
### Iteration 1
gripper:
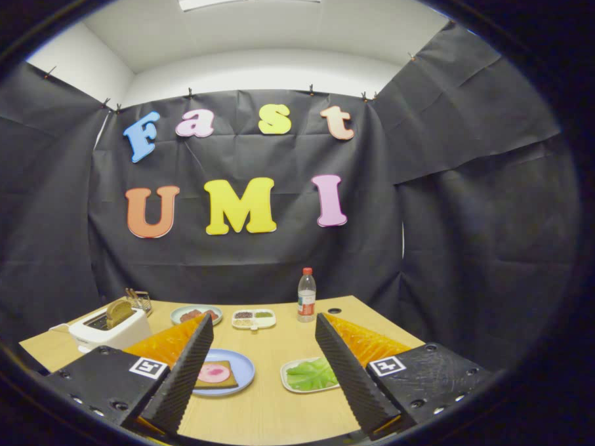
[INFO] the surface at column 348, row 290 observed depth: 42.9 inches.
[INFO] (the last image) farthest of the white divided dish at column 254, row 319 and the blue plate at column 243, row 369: The white divided dish.
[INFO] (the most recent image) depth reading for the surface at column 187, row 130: 38.4 inches.

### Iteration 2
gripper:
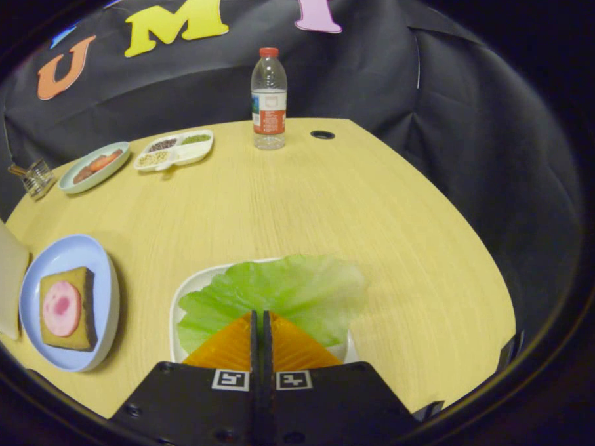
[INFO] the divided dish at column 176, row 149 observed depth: 13.8 inches.
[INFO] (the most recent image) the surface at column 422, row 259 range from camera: 8.6 inches.
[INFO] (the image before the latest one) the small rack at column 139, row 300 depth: 22.7 inches.

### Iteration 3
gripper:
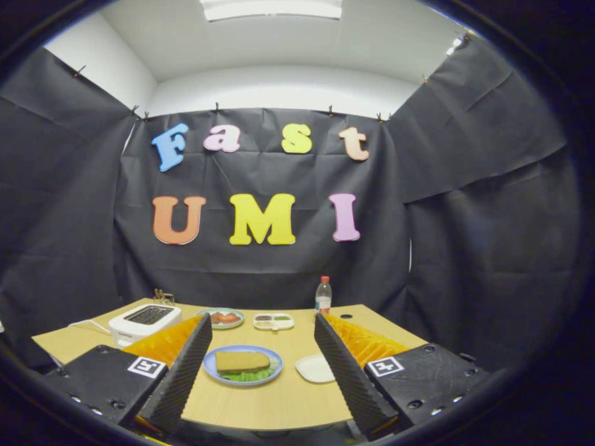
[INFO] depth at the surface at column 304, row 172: 47.9 inches.
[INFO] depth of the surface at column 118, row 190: 35.2 inches.
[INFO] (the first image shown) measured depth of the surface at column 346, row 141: 44.7 inches.
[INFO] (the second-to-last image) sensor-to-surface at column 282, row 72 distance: 10.6 inches.
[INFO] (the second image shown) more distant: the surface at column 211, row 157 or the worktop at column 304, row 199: The surface at column 211, row 157.
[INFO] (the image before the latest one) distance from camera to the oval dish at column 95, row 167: 11.5 inches.
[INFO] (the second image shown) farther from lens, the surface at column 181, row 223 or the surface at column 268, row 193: The surface at column 268, row 193.
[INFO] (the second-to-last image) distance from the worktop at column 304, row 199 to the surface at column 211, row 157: 8.4 inches.
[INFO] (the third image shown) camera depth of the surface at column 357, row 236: 46.2 inches.
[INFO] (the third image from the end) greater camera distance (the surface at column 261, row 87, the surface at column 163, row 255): The surface at column 261, row 87.
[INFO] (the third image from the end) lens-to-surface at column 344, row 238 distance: 43.5 inches.
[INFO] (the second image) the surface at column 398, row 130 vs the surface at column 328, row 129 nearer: The surface at column 328, row 129.
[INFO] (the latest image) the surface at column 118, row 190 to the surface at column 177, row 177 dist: 15.6 inches.
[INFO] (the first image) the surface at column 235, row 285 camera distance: 38.5 inches.
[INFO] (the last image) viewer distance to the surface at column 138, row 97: 43.8 inches.
